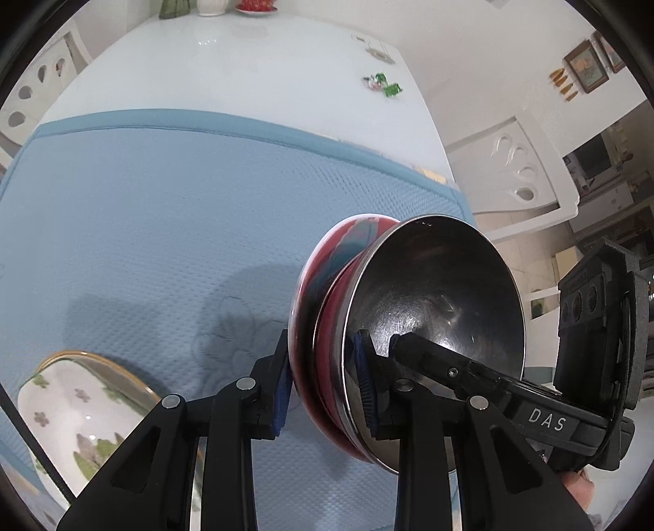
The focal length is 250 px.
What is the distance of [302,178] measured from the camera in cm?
24.4

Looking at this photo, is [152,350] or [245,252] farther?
[245,252]

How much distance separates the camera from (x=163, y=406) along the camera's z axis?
0.063 metres

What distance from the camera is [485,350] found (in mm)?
145

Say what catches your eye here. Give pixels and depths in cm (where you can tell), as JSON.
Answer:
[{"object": "blue mat", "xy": [164, 204], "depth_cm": 18.6}, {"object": "gold-rimmed floral dish", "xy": [73, 408]}, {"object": "white table", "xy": [245, 61]}]

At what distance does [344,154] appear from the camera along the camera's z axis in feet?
0.897

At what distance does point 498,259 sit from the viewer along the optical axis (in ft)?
0.462

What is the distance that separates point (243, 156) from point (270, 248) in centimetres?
10.3

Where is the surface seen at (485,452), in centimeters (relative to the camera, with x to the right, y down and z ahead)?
(4.2, 4.6, 4.3)

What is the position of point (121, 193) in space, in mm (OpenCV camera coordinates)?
(-190, -76, 170)

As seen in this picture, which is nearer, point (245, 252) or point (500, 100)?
point (245, 252)

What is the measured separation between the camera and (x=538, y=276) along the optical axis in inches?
68.14

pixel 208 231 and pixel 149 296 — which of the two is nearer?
pixel 149 296

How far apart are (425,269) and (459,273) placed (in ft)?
0.084

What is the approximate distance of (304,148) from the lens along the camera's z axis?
254 mm

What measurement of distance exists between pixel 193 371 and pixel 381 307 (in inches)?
5.71

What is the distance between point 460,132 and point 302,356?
0.785 m

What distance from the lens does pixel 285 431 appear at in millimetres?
177
